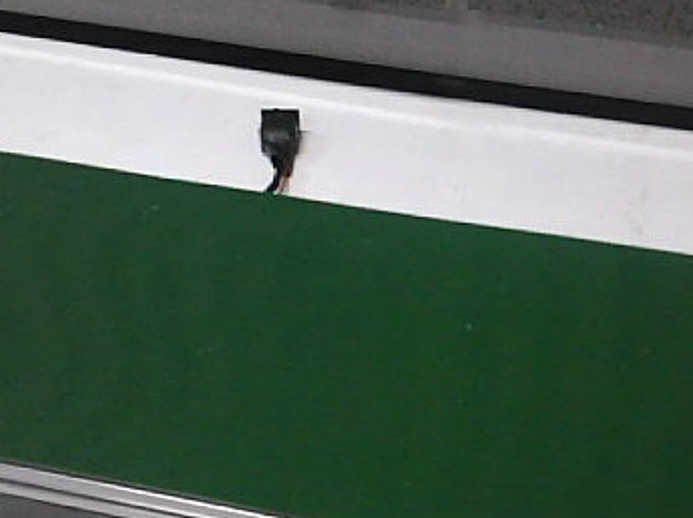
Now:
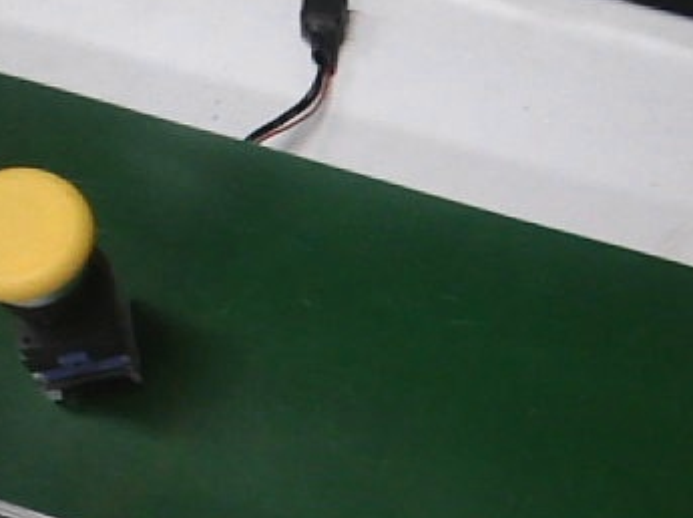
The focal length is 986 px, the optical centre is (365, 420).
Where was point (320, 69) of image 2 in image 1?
[277, 172]
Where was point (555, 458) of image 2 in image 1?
[497, 390]
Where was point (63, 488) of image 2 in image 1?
[52, 445]
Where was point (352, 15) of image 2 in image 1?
[304, 134]
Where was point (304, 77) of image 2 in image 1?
[264, 179]
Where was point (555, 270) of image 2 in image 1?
[482, 253]
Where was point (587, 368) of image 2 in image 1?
[518, 321]
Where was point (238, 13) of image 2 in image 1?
[205, 140]
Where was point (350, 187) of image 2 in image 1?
[302, 209]
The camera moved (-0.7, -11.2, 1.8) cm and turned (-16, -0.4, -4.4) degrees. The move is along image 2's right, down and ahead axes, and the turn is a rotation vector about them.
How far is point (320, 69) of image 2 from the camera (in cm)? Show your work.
Match in image 1: (277, 172)
Lens distortion: small
With the camera's turn undone = (277, 172) rotated by (16, 0.4, 4.4) degrees = (307, -158)
Disparity in y = -158 − 69 = -227 px
Pixels from centre = -158 − 420 = -578 px
Depth = (focal length × move down − pixels from centre × move ahead) ÷ disparity = (986 × (-11.2) − (-578) × 1.8) ÷ (-227) = (-11043.2 − (-1040.4)) ÷ (-227) = -10002.8 ÷ (-227) = 44.1 cm
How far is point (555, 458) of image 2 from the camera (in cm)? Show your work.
Match in image 1: (497, 390)
Lens distortion: small
With the camera's turn undone = (497, 390) rotated by (16, 0.4, 4.4) degrees = (524, 116)
Disparity in y = 116 − 458 = -342 px
Pixels from centre = 116 − 420 = -304 px
Depth = (focal length × move down − pixels from centre × move ahead) ÷ disparity = (986 × (-11.2) − (-304) × 1.8) ÷ (-342) = (-11043.2 − (-547.2)) ÷ (-342) = -10496 ÷ (-342) = 30.7 cm
